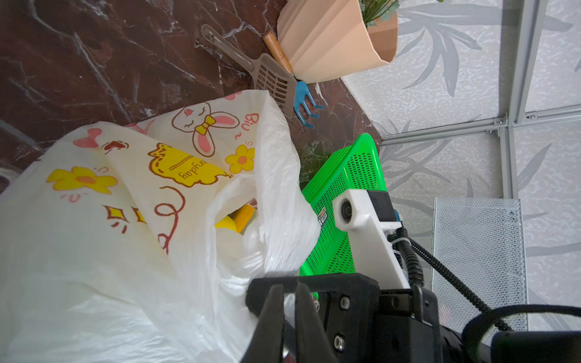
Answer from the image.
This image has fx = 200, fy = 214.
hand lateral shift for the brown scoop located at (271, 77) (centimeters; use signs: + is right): -3.6
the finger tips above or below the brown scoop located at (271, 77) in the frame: below
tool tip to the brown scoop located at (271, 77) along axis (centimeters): 39.0
